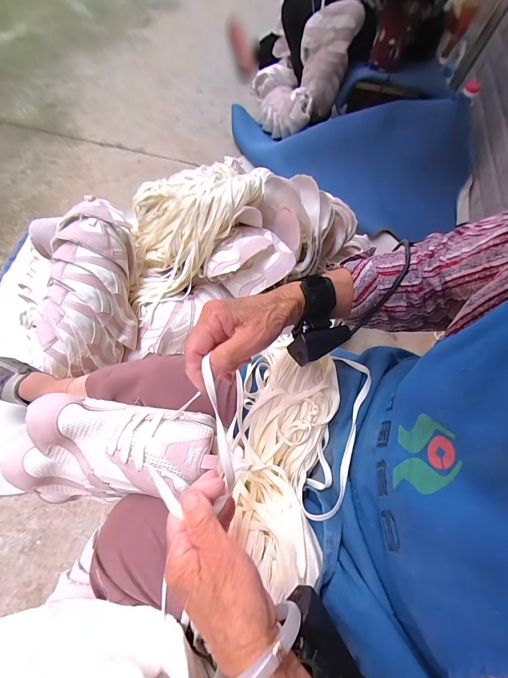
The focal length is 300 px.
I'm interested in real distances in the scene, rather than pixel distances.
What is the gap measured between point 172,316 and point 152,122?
1234 millimetres

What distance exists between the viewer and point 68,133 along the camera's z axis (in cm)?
131.7

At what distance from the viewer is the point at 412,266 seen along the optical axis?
333mm

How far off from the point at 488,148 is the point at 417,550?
125.9cm

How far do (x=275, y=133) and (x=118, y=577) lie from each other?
1.65m

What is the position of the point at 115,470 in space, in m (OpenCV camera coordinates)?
(-0.156, 0.148, 0.340)

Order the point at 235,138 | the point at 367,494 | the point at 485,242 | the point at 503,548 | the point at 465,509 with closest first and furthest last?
the point at 503,548, the point at 465,509, the point at 485,242, the point at 367,494, the point at 235,138

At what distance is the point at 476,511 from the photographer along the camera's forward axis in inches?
7.62

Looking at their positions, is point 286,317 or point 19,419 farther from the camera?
point 19,419

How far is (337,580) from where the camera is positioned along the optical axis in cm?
28.3

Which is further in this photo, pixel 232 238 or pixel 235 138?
pixel 235 138

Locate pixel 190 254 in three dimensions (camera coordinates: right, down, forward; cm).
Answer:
(-14.4, -19.0, 68.1)

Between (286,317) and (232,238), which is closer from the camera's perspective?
(286,317)

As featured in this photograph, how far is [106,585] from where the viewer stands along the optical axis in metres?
0.32

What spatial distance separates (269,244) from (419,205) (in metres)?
1.35

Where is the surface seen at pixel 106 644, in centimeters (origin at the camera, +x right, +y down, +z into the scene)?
(-15.2, 31.5, 31.1)

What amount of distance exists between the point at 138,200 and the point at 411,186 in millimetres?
1379

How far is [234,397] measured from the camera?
0.41 m

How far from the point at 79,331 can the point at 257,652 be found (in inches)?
23.89

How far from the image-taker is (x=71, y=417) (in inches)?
12.84

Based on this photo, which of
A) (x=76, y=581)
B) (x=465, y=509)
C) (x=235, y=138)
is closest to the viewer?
(x=465, y=509)

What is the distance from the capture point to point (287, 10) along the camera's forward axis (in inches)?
56.24

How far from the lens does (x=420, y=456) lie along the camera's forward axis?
256mm
